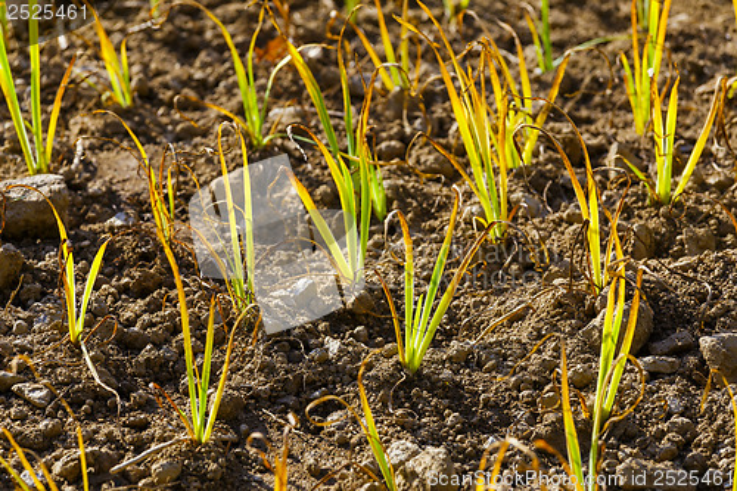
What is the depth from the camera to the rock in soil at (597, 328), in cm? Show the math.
Edge pixels: (579, 331), (652, 330)
Real size across the line of sight ≈ 5.9 cm
Size in pixels = √((652 − 579)² + (331 − 330)²) = 73 px
Focal length ≈ 2430 px
Distance from the camera = focal length × real size ÷ size in pixels = 2430 × 5.9 ÷ 73 = 196.4 cm
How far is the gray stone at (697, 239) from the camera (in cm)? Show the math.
Edge pixels: (683, 241), (716, 241)
Real size across the line of sight ≈ 2.8 cm
Size in pixels = 716 − 683 = 33 px
Distance from the camera = focal length × real size ÷ size in pixels = 2430 × 2.8 ÷ 33 = 206.2 cm
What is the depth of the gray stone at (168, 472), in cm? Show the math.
Edge pixels: (150, 471), (181, 471)
Real size across the line of sight ≈ 2.4 cm
Size in pixels = 181 − 150 = 31 px
Distance from the camera = focal length × real size ÷ size in pixels = 2430 × 2.4 ÷ 31 = 188.1 cm
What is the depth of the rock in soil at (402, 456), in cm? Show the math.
Edge pixels: (390, 463), (417, 444)
Real size across the line of sight ≈ 2.5 cm
Size in pixels = √((417 − 390)² + (463 − 444)²) = 33 px
Distance from the camera = focal length × real size ÷ size in pixels = 2430 × 2.5 ÷ 33 = 184.1 cm
